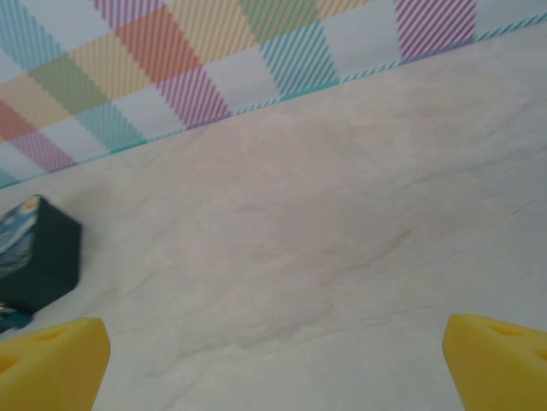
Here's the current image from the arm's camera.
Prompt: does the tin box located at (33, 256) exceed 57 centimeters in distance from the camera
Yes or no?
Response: No

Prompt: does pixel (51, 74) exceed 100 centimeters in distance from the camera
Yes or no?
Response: No

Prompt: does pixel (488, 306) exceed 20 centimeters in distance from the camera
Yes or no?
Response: Yes

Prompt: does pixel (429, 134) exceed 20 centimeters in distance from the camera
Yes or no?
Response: Yes

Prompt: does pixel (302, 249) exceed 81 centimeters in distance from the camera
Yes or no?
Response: No

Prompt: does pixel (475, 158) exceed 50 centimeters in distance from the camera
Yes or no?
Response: No

